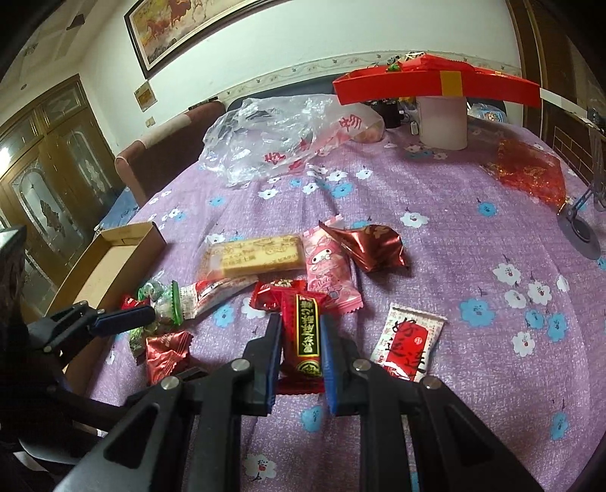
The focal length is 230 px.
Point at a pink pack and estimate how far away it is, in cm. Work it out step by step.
Pixel: (329, 275)
Opposite edges: (307, 278), (348, 264)
Span in pixels = √((348 − 307)² + (278 − 264)²) = 43 px
Actual span ≈ 3.1 cm
Depth = focal length × actual span / span in pixels = 230 × 3.1 / 43 = 16.6 cm
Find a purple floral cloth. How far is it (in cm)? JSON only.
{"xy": [493, 298], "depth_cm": 12.1}
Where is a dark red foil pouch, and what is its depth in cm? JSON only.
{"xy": [167, 352], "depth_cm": 12.9}
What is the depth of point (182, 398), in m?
0.061
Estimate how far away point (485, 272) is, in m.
0.137
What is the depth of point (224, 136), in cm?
31.9
